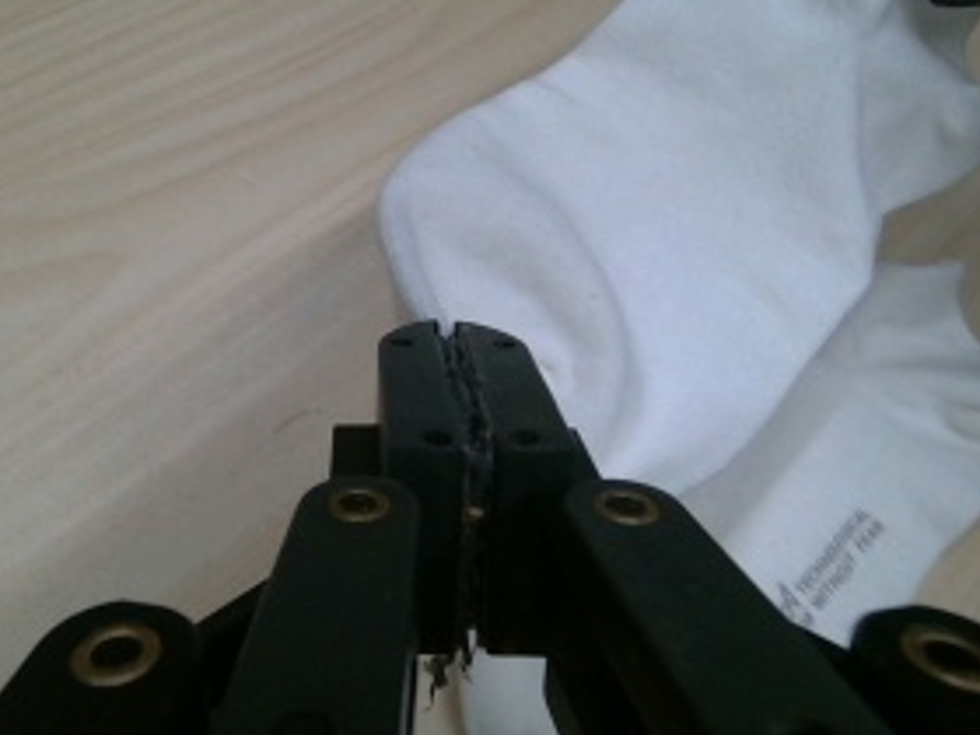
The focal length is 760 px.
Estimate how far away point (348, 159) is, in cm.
21.2
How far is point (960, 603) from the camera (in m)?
0.180
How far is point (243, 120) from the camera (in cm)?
21.2
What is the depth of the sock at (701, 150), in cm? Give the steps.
True size ≈ 7.5 cm
Endpoints: (579, 47), (862, 286)
Size in pixels = √((862 - 579)² + (286 - 47)²) = 370 px
Distance = focal length × true size / size in pixels = 760 × 7.5 / 370 = 15.4 cm
